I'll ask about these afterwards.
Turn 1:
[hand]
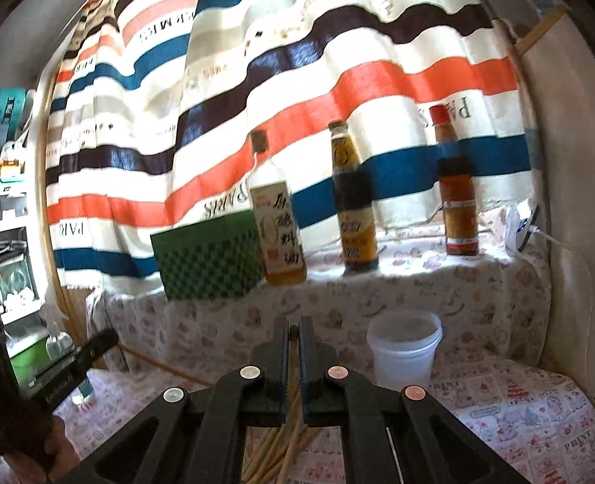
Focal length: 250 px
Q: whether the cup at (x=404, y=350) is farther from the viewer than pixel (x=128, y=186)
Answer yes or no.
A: no
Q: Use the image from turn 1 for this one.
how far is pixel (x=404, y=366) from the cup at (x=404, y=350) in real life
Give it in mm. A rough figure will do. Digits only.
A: 26
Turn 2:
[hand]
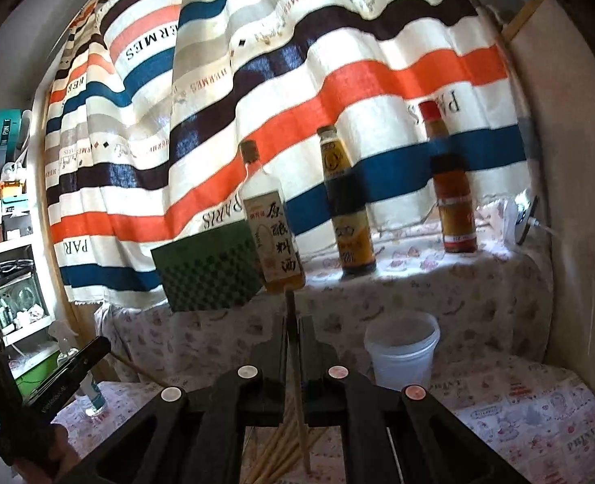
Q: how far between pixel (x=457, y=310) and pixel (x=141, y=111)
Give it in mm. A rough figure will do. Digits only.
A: 767
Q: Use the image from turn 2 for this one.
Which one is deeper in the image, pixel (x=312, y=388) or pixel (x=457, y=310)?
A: pixel (x=457, y=310)
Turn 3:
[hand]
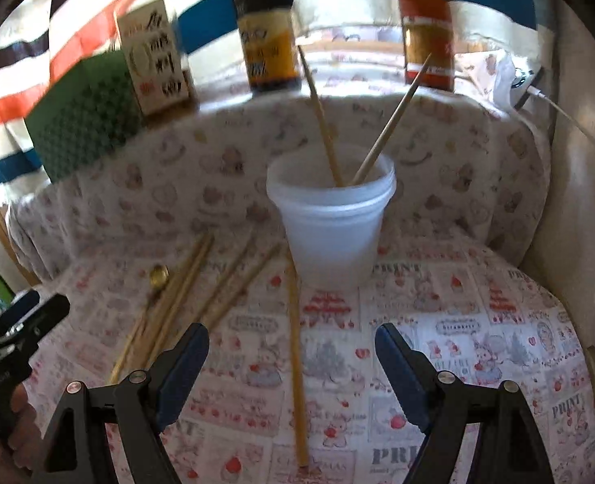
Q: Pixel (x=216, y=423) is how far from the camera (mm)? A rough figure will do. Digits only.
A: 133
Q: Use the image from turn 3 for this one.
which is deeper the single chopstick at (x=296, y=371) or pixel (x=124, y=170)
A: pixel (x=124, y=170)
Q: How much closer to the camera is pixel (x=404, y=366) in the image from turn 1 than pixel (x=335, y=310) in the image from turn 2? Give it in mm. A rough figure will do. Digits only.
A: 123
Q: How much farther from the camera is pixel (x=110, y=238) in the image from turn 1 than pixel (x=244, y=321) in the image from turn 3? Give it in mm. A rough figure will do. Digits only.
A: 270
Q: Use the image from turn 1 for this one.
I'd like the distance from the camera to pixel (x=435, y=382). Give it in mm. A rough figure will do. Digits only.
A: 271
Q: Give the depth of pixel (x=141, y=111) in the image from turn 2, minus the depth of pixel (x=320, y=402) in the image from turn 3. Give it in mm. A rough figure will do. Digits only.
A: 316
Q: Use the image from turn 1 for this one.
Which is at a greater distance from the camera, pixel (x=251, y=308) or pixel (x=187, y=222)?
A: pixel (x=187, y=222)
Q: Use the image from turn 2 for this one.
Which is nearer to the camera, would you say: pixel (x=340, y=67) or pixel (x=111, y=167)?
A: pixel (x=340, y=67)
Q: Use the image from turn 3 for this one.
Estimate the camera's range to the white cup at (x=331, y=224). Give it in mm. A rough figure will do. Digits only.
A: 161
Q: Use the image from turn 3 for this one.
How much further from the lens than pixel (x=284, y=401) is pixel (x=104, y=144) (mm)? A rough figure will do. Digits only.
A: 63
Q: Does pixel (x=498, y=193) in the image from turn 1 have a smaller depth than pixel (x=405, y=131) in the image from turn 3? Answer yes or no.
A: no
